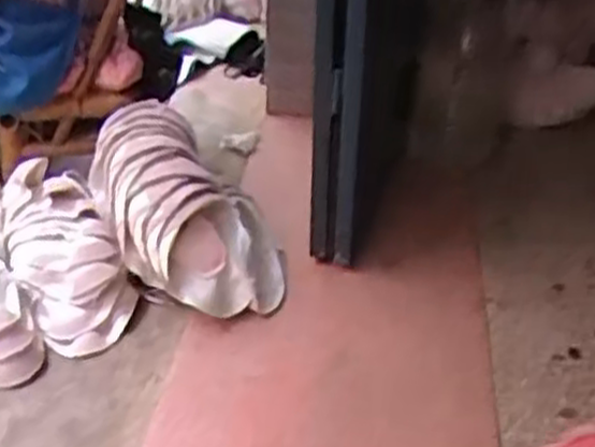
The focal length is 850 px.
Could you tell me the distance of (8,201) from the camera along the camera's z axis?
156.1cm

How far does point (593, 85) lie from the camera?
2.213 m

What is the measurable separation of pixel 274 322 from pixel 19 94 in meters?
0.674

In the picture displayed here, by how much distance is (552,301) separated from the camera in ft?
5.071

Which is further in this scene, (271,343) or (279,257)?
(279,257)

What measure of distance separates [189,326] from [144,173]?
275 mm

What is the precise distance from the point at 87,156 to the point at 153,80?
216 millimetres

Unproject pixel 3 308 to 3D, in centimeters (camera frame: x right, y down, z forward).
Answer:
(-48.0, 14.0, 139.6)

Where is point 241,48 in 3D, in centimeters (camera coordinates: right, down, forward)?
(-18.2, -56.5, 277.2)

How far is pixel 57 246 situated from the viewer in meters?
1.510

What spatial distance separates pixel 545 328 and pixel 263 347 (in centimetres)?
49.2

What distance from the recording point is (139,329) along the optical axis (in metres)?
1.512

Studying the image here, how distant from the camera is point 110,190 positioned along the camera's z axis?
1.501 metres

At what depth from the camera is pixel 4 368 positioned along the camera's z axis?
4.515ft

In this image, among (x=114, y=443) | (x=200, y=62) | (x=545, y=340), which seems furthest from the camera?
(x=200, y=62)

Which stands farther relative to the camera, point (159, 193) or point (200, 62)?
point (200, 62)

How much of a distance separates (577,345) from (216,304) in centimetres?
62.8

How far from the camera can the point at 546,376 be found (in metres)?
1.373

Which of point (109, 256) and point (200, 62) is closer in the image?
point (109, 256)

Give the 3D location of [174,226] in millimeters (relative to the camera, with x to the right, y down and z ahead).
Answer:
(-208, 5, 1444)

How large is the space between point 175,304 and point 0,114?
0.561 meters

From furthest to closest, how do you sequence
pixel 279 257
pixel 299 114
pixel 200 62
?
1. pixel 200 62
2. pixel 299 114
3. pixel 279 257

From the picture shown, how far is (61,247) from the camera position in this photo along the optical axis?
150.7cm
